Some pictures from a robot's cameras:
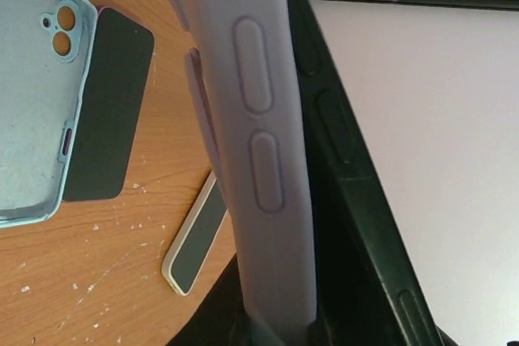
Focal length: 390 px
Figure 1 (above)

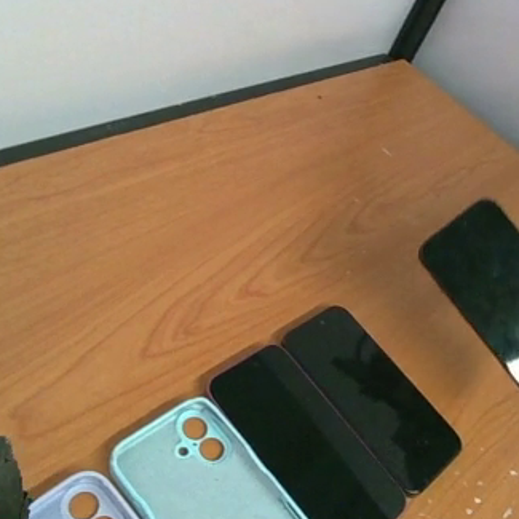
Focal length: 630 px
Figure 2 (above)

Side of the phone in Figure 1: left.
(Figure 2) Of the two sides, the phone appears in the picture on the right.
